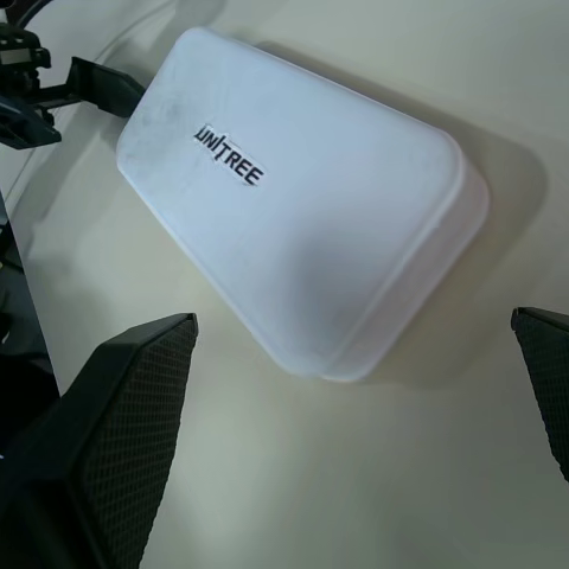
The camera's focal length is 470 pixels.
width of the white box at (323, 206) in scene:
0.080 m
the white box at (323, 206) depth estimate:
0.143 m
